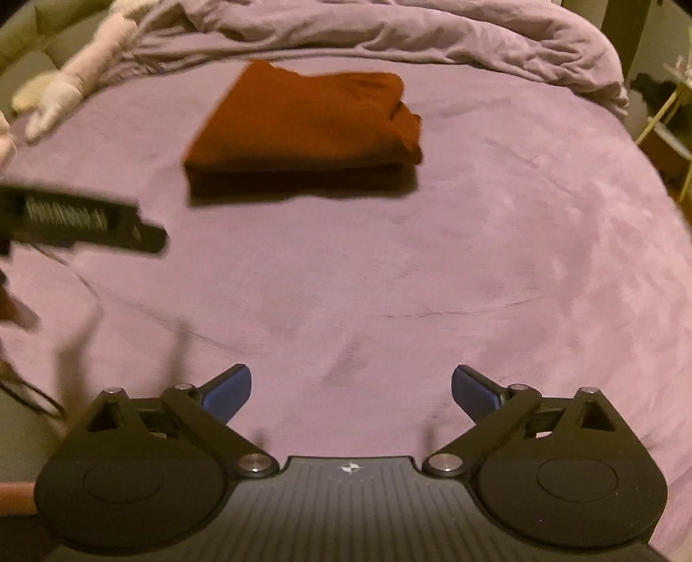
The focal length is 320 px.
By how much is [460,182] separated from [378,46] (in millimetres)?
453

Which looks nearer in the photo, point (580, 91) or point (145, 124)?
point (145, 124)

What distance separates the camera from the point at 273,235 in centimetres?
26.2

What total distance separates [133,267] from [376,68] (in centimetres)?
52.2

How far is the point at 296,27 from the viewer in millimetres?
513

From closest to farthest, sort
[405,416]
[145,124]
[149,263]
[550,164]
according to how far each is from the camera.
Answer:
[405,416], [149,263], [550,164], [145,124]

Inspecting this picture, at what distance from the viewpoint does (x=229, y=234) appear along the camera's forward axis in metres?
0.264

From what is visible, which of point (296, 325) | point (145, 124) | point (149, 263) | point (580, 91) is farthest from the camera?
point (580, 91)

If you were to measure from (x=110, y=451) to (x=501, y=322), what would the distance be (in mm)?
231

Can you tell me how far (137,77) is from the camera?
24.20 inches

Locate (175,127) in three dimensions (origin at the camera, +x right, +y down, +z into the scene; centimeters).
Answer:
(-27.1, -25.6, 40.2)

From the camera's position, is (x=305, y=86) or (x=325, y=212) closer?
(x=325, y=212)

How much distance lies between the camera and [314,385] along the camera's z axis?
0.199 meters

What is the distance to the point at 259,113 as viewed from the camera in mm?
286

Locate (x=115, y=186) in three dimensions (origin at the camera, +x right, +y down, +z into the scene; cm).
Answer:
(-31.3, -14.1, 32.9)

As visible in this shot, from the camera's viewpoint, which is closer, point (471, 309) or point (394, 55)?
point (471, 309)

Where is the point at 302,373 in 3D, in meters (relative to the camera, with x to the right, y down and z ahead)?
(-0.031, 0.053, 0.203)

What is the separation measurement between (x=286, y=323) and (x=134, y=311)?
137 millimetres

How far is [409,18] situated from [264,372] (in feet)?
2.299

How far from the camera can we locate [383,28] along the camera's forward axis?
1.613ft

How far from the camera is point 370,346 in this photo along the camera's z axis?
8.34 inches

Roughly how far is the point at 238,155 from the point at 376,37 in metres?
0.496

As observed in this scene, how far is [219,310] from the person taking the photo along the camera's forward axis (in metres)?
0.227
